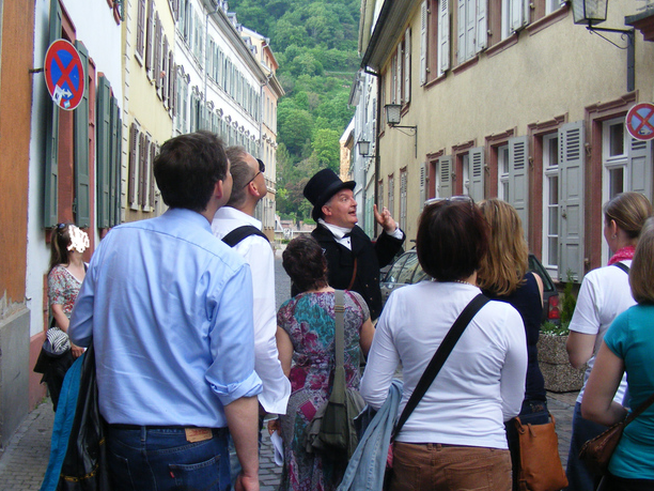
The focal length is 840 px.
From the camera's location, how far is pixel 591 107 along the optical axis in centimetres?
1065

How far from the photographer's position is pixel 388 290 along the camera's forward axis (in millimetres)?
11240

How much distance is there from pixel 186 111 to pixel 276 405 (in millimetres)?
26036

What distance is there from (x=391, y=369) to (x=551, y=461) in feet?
2.72

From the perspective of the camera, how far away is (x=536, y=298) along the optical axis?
363 cm

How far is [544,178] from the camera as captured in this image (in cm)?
1247

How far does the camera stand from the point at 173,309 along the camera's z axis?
245 centimetres

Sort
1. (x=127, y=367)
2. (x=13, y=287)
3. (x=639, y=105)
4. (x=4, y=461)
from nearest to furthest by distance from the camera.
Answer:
(x=127, y=367) → (x=4, y=461) → (x=13, y=287) → (x=639, y=105)

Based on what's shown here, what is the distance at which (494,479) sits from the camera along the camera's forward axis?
2.81 m

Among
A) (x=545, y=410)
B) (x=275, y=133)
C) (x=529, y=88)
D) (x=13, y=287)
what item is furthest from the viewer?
(x=275, y=133)

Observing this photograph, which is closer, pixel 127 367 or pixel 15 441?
pixel 127 367

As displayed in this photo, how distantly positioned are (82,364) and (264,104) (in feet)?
181

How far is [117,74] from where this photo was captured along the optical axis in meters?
14.2

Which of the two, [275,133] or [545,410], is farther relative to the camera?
[275,133]

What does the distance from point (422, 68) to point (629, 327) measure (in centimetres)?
1725

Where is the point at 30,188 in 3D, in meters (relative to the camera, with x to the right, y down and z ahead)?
(-2.62, -0.50, 7.36)

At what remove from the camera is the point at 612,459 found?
2805 mm

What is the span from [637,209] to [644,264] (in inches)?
42.6

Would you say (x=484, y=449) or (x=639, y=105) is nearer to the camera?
(x=484, y=449)

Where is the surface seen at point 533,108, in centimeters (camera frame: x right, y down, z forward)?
(305, -202, 1248)

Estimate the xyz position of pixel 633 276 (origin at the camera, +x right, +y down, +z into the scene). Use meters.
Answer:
(1.00, 0.10, 2.76)

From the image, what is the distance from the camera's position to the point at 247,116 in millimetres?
48704

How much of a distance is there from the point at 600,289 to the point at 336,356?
1155mm
